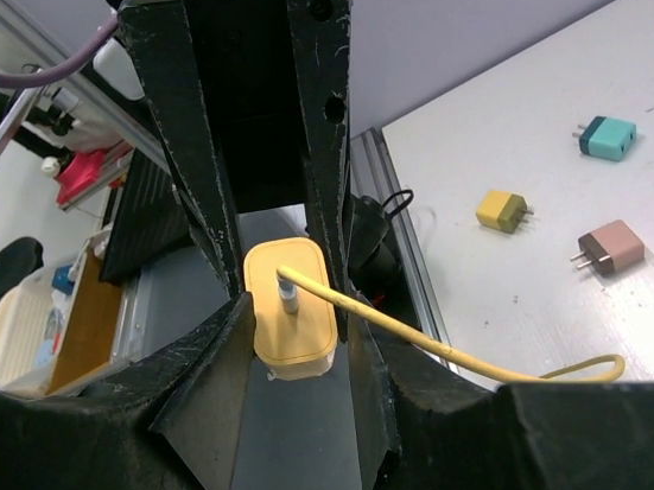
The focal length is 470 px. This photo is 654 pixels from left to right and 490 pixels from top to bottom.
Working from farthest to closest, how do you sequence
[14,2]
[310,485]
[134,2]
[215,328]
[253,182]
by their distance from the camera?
[14,2]
[310,485]
[253,182]
[134,2]
[215,328]

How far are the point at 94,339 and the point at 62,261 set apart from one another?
29.5cm

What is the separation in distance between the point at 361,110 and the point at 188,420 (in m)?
0.746

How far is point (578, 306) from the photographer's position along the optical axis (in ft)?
1.566

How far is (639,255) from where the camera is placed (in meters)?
0.462

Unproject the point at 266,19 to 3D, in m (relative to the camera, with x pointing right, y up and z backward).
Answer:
(-0.022, 0.080, -0.164)

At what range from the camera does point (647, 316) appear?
440 millimetres

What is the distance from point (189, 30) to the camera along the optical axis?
0.492 ft

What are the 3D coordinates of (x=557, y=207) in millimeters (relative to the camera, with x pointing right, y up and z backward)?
(269, 44, -548)

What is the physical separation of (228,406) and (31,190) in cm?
285.9

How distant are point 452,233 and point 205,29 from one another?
49.3 cm

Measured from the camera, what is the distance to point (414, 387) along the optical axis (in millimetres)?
75

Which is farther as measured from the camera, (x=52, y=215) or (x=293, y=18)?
(x=52, y=215)

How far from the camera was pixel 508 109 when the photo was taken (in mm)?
669

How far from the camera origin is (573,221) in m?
0.528

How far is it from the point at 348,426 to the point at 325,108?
44.7 cm

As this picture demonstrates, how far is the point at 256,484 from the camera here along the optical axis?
55.3 centimetres

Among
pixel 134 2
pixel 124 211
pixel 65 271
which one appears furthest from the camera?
pixel 65 271

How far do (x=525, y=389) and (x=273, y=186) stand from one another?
189mm

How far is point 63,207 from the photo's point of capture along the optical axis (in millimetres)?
1318

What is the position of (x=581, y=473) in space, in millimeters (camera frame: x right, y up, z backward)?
(16, -15, -30)

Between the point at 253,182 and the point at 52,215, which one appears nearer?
the point at 253,182

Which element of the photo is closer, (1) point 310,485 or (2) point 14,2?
(1) point 310,485
